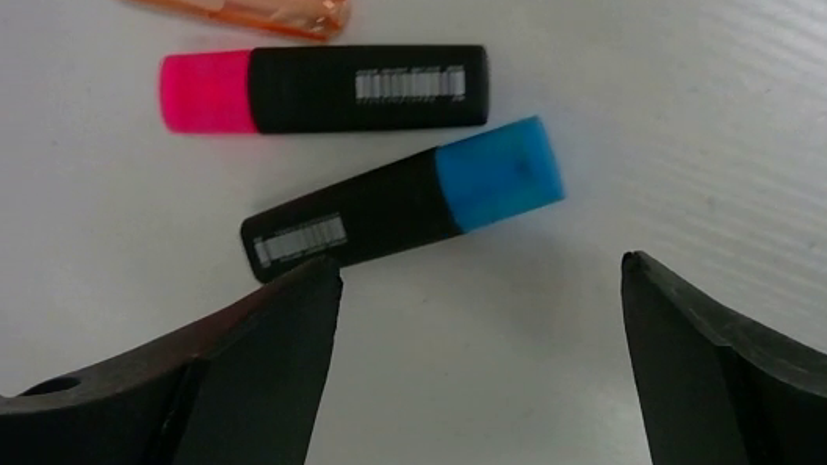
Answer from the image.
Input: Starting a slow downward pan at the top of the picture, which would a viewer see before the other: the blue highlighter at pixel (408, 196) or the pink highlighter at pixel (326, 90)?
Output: the pink highlighter
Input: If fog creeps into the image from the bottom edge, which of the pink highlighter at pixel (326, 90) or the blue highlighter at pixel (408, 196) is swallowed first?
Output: the blue highlighter
